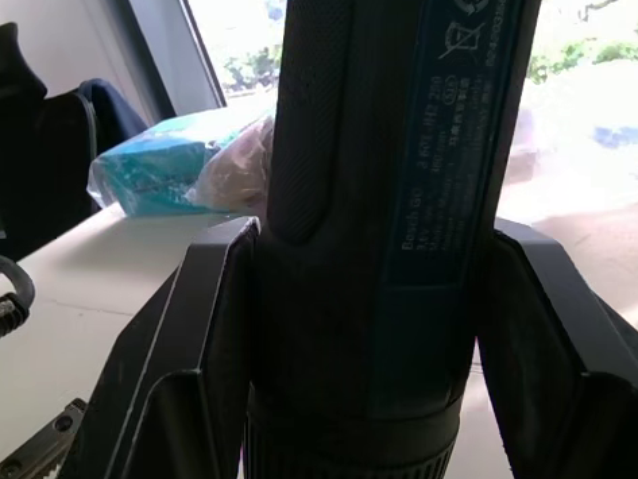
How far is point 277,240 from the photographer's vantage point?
0.251 ft

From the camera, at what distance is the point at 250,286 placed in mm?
85

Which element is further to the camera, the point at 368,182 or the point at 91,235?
the point at 91,235

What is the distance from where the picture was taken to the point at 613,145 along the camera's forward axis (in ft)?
1.317

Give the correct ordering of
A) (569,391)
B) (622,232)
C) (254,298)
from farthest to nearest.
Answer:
1. (622,232)
2. (254,298)
3. (569,391)

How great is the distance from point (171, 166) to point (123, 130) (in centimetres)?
53.6

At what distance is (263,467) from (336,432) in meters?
0.017

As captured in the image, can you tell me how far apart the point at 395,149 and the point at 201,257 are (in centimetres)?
3.3

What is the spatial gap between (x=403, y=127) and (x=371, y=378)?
0.119 feet

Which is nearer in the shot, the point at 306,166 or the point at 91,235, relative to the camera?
the point at 306,166

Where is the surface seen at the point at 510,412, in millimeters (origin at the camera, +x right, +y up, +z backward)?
(27, -24, -74)

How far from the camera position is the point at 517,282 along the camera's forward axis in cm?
7.3

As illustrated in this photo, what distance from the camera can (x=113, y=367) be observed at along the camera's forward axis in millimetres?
61

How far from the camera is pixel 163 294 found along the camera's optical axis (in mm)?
71

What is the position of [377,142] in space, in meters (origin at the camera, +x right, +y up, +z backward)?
(0.007, 0.012, -0.065)

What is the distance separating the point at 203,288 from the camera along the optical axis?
0.072m

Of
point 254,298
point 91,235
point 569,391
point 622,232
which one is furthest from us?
point 91,235

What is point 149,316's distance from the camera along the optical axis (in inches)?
2.66

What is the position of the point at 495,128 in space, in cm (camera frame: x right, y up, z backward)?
(2.2, 1.4, -6.6)

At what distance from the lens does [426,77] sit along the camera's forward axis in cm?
6.2

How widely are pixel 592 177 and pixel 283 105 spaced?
15.08 inches

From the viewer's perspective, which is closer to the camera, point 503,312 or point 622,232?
point 503,312
